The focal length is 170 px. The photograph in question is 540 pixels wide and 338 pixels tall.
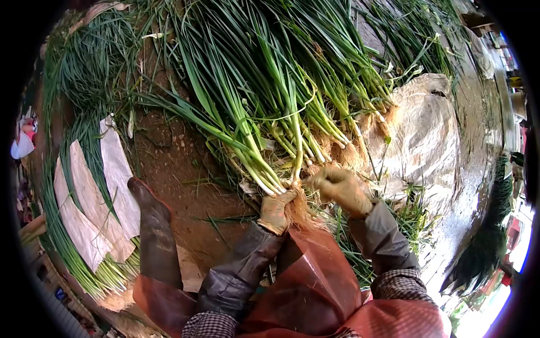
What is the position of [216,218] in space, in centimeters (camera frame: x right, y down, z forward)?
(-20.8, 17.4, 58.2)

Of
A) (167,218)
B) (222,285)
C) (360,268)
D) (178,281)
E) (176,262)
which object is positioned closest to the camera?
(222,285)

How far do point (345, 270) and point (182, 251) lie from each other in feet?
2.112

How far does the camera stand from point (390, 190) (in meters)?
0.570

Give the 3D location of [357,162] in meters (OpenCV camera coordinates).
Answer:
(0.255, -0.023, 0.491)

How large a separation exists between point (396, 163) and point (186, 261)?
96.2cm

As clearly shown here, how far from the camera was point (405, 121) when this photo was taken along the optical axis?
0.528 meters

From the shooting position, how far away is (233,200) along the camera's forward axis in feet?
1.879

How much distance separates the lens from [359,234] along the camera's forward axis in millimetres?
300

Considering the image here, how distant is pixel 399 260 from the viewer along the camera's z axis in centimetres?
25.1

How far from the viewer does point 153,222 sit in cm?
44.9

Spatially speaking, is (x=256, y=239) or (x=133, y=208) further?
(x=133, y=208)

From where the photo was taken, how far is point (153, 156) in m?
0.522

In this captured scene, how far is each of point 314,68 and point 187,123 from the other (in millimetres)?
442

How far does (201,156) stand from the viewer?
0.526 m

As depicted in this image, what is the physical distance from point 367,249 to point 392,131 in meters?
0.460

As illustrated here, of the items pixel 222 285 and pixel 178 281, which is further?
pixel 178 281

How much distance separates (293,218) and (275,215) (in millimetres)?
58

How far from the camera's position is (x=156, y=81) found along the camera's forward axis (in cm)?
46.4

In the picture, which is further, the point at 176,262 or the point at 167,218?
the point at 167,218

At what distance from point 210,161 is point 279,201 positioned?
0.939 feet

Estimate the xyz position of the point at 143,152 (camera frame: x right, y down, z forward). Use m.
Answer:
(-0.496, -0.067, 0.516)

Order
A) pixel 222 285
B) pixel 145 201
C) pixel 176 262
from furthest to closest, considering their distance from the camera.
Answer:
pixel 145 201
pixel 176 262
pixel 222 285
